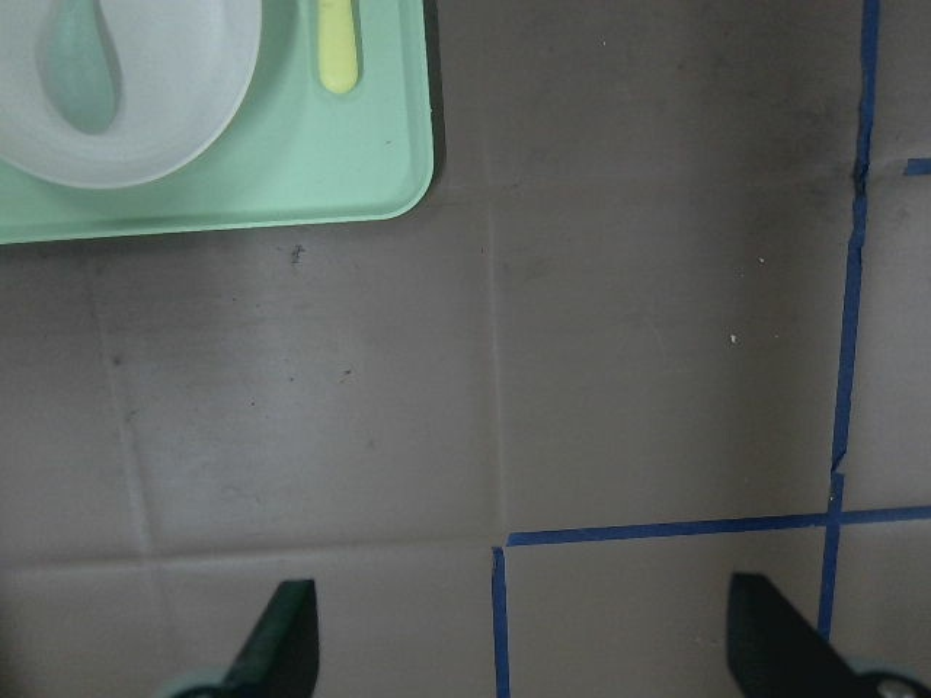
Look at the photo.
To reach the plate at 162,87, how far do I go left or right, up or down, forward or back, in inches? Answer in a sentence.
Reaching the plate at 162,87 means the fingers travel 7.6 inches to the left, 7.3 inches up and 9.9 inches forward.

